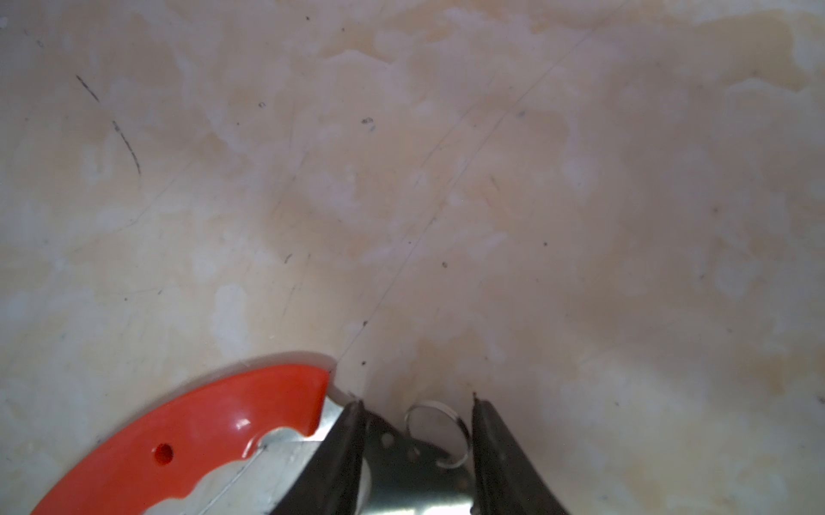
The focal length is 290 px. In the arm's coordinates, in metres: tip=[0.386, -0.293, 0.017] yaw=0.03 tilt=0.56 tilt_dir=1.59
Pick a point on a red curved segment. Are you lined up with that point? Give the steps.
Red curved segment: at (204, 430)
Spot straight below the gripper: (416, 412)
Offset right in the picture: about -0.073 m
Offset up in the picture: about -0.005 m
Picture right, in the arm's axes = (cos(yaw), sin(yaw)) = (cos(0.03), sin(0.03)) = (1.000, 0.030)
Picture up, in the arm's axes = (-sin(yaw), cos(yaw)) = (-0.030, 1.000)
Move = offset right * picture right + offset up * picture up = -0.073 * (1.000, 0.030) + (-0.005) * (-0.030, 1.000) = (-0.073, -0.007) m
New position = tip + move = (0.386, -0.293) + (-0.073, -0.007) = (0.313, -0.300) m
Length of the move = sqrt((-0.073)^2 + (-0.007)^2) = 0.073 m
Lined up (within 0.02 m)? 0.073 >= 0.02, so no
